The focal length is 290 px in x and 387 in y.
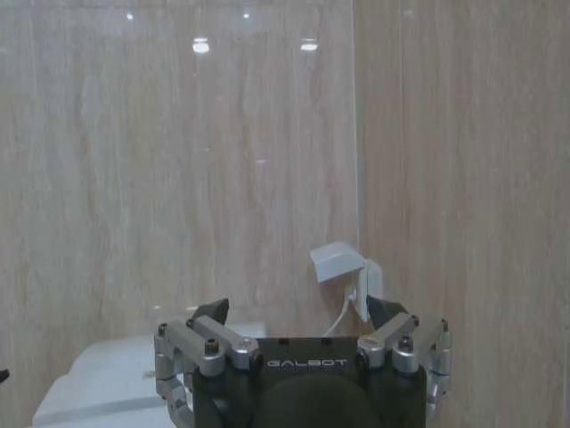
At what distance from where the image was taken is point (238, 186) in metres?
0.75

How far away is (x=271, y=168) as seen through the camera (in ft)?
2.48

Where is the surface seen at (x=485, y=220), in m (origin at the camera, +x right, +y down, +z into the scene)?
(0.248, 0.005, 0.356)

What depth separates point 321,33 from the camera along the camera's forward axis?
751 millimetres

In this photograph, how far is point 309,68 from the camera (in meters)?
0.75

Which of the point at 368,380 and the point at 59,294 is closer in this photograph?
the point at 368,380

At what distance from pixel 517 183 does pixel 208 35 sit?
68.9 cm

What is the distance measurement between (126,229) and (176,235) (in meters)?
0.13

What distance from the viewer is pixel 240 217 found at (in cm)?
75.9

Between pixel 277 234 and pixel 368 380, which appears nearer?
pixel 368 380

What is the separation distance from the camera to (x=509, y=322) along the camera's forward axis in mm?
325

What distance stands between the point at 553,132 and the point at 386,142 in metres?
0.34

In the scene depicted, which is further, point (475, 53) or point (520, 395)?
point (475, 53)

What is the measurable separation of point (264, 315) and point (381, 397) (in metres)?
0.69

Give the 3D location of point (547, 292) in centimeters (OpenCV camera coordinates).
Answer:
(25.9, 5.7, 28.4)

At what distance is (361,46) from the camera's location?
717 millimetres

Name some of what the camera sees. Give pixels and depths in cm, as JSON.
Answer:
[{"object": "white wall box", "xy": [342, 268], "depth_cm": 64.0}]

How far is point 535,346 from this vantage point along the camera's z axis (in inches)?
11.68
